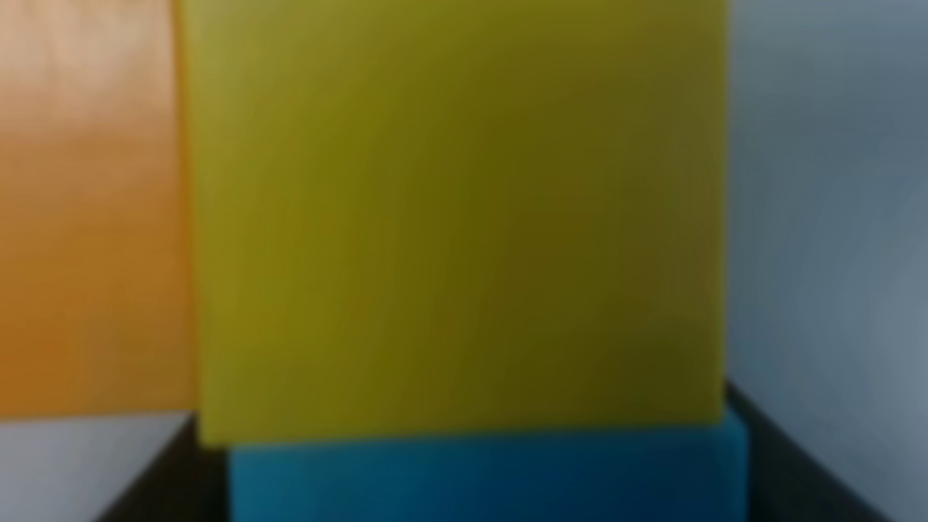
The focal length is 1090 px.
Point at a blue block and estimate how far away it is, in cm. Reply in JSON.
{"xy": [488, 502], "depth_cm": 8.8}
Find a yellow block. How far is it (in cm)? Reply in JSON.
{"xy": [461, 168], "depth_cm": 8.4}
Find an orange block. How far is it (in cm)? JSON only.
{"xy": [6, 139], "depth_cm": 8.6}
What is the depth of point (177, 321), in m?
0.088
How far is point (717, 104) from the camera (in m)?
0.084
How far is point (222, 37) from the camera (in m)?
0.082
